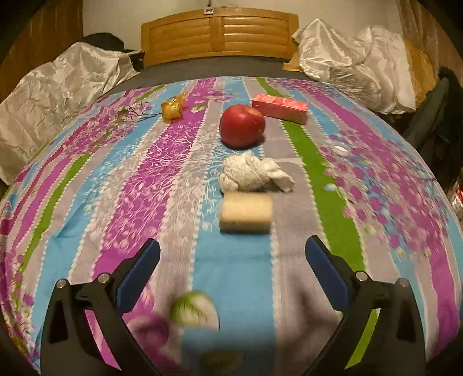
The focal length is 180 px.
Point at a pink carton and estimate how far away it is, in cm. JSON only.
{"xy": [279, 108], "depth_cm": 36.4}
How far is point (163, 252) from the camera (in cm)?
16.1
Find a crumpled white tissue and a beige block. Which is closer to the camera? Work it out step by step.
Crumpled white tissue: pixel (252, 172), depth ≈ 18.9 cm
Beige block: pixel (246, 213), depth ≈ 16.6 cm
Depths: 16.6 < 18.9
Closer to the camera: beige block
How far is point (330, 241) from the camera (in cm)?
16.5
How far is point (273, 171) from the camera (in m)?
0.203
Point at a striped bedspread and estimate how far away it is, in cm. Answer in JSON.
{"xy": [139, 179], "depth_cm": 22.9}
